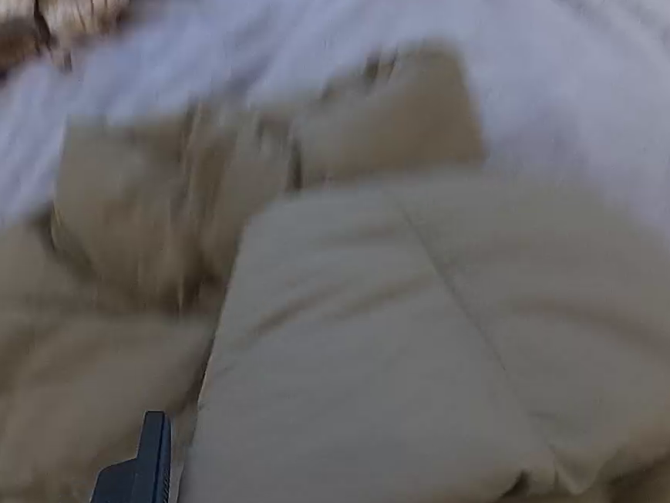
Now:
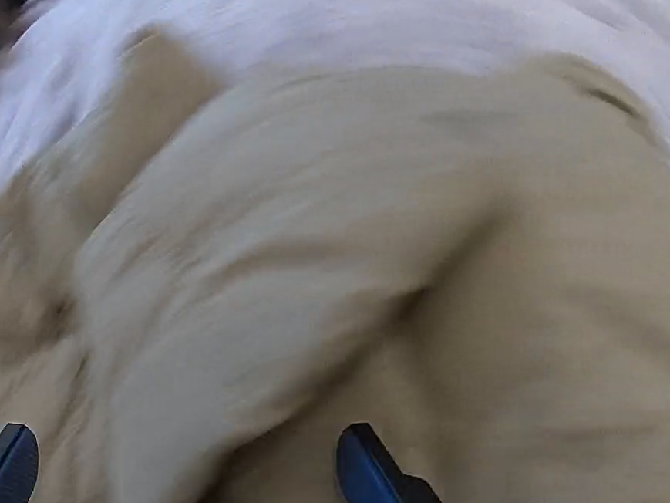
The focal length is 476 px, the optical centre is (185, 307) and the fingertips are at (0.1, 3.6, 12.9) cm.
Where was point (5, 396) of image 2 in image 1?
[91, 349]
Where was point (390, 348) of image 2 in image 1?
[600, 502]
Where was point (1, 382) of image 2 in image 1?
[85, 329]
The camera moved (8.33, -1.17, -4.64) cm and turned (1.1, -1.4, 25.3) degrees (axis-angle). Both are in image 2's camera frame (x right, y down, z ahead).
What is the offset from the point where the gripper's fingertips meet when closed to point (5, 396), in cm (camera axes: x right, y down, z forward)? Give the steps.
Match in image 1: (91, 349)
Lens distortion: too large to triangulate
Depth by eye ≈ 26.7 cm
Right of the camera ≈ -10.8 cm
Down from the camera ≈ 5.4 cm
From the fingertips = (right, down, depth) − fingertips = (-10.8, 5.4, 26.7) − (0.1, 3.6, 12.9) = (-10.9, 1.8, 13.8) cm
Between the fingers? no
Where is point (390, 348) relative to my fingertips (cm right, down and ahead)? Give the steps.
Match in image 1: (600, 502)
Lens distortion: too large to triangulate
Depth by eye ≈ 13.6 cm
Right of the camera ≈ 6.3 cm
Down from the camera ≈ 1.3 cm
From the fingertips = (right, down, depth) − fingertips = (6.3, 1.3, 13.6) − (0.1, 3.6, 12.9) = (6.2, -2.3, 0.7) cm
Between the fingers? no
